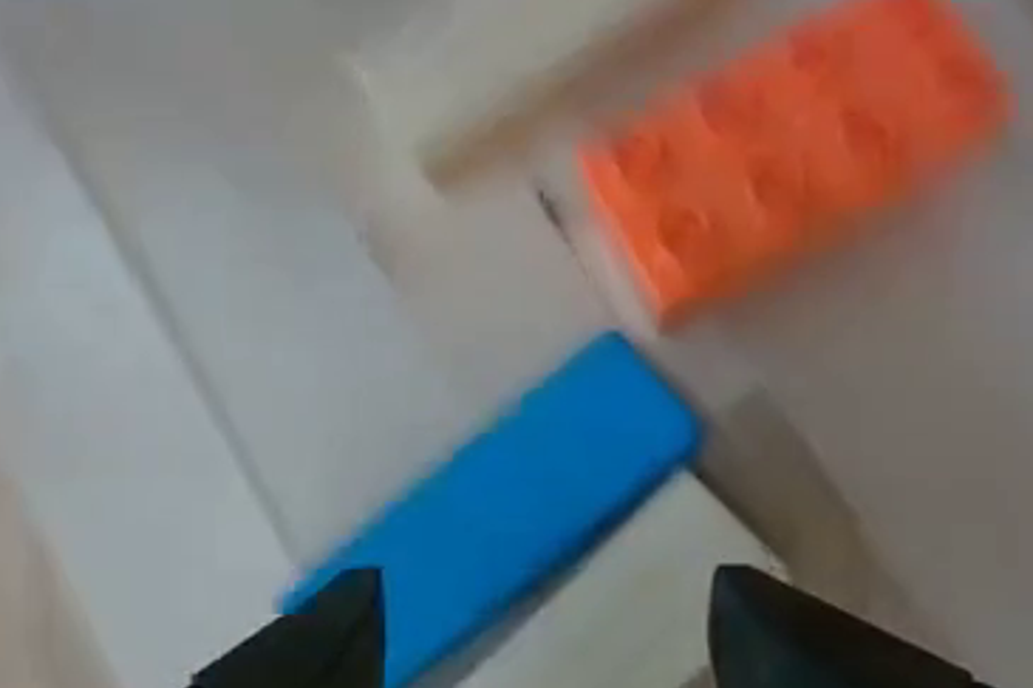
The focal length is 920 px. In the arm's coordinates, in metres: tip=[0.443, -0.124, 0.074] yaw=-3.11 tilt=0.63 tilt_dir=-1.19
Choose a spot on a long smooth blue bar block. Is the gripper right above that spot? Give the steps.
Long smooth blue bar block: pixel (499, 511)
Where the gripper would land: (588, 630)
Offset right in the picture ~ -0.014 m
Offset up in the picture ~ 0.019 m
Picture right, in the arm's axes = (cos(yaw), sin(yaw)) = (cos(-3.11), sin(-3.11)) = (-1.000, -0.032)
Picture up, in the arm's axes = (-sin(yaw), cos(yaw)) = (0.032, -1.000)
Move = offset right * picture right + offset up * picture up = -0.014 * (-1.000, -0.032) + 0.019 * (0.032, -1.000) = (0.015, -0.019) m
Goal = tip + move = (0.443, -0.124) + (0.015, -0.019) = (0.458, -0.143) m
Distance to move = sqrt(0.015**2 + (-0.019)**2) = 0.024 m
Lined up (within 0.02 m)? 0.024 >= 0.02, so no
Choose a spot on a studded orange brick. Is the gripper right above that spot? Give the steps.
Studded orange brick: pixel (791, 137)
Where the gripper would land: (588, 630)
Offset right in the picture ~ 0.037 m
Offset up in the picture ~ 0.078 m
Picture right, in the arm's axes = (cos(yaw), sin(yaw)) = (cos(-3.11), sin(-3.11)) = (-1.000, -0.032)
Picture up, in the arm's axes = (-sin(yaw), cos(yaw)) = (0.032, -1.000)
Move = offset right * picture right + offset up * picture up = 0.037 * (-1.000, -0.032) + 0.078 * (0.032, -1.000) = (-0.035, -0.079) m
Goal = tip + move = (0.443, -0.124) + (-0.035, -0.079) = (0.408, -0.203) m
Distance to move = sqrt((-0.035)**2 + (-0.079)**2) = 0.086 m
Lined up (within 0.02 m)? 0.086 >= 0.02, so no
